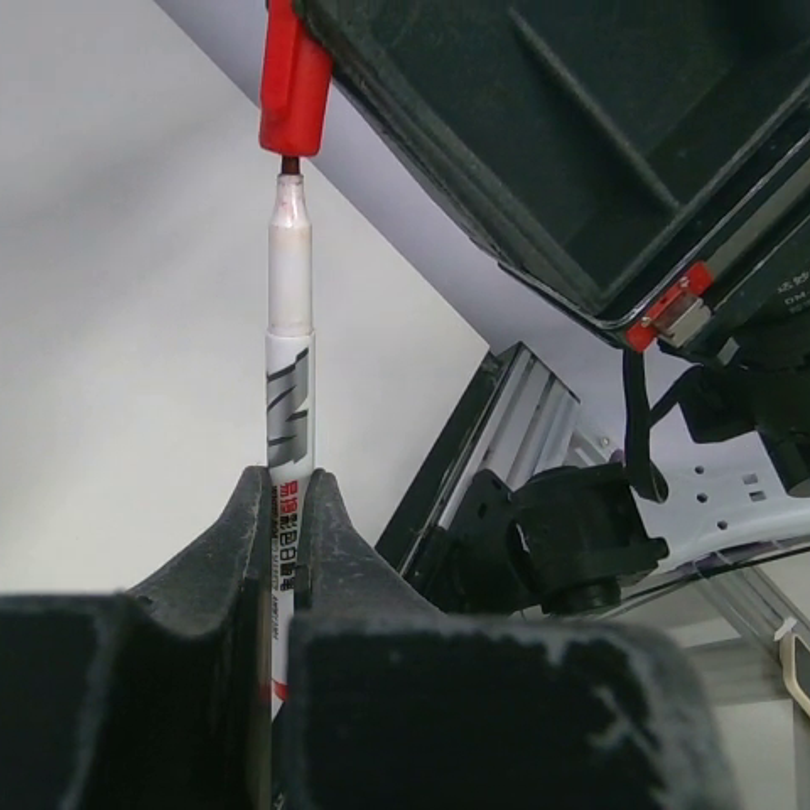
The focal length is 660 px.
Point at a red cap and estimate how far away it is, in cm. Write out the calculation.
Pixel: (297, 68)
Edges: (262, 75), (329, 82)
Apparent span = sqrt((329 - 262)^2 + (82 - 75)^2) = 67 px
Physical span: about 1.1 cm
Depth = focal length * physical span / apparent span = 660 * 1.1 / 67 = 10.8 cm
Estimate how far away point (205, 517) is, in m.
0.407
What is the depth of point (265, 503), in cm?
12.1
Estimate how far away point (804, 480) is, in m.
0.231
